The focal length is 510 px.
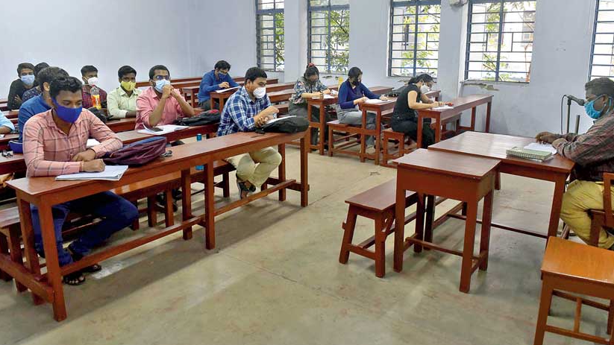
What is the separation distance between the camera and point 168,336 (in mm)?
2514

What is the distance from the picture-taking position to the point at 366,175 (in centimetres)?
557

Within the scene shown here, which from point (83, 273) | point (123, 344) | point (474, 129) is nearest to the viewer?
point (123, 344)

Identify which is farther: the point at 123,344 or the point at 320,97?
the point at 320,97

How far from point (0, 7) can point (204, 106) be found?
3.90 metres

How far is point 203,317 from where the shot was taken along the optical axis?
2.69 meters

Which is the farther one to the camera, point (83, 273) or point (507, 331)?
point (83, 273)

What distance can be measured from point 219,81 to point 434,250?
4.77 metres

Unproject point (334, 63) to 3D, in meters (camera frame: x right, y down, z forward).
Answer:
(0.50, -1.97, 9.32)

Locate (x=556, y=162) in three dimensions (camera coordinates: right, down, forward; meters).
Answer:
(1.45, -0.06, 2.98)

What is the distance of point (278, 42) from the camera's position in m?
10.1

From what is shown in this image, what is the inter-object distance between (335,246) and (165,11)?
27.6 feet

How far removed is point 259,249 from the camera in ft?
11.7

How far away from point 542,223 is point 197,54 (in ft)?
28.8

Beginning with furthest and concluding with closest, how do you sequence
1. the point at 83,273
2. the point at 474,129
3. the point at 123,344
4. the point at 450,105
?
the point at 474,129
the point at 450,105
the point at 83,273
the point at 123,344

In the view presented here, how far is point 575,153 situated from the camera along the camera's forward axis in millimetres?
3002

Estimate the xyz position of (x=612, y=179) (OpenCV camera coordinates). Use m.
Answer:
(1.71, 0.04, 2.87)

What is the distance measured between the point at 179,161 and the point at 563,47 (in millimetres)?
5941

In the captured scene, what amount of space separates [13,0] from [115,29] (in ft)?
5.90

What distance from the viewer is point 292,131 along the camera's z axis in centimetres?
407

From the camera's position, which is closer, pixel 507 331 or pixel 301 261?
pixel 507 331

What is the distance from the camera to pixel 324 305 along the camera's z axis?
281 centimetres

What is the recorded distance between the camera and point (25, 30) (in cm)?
848
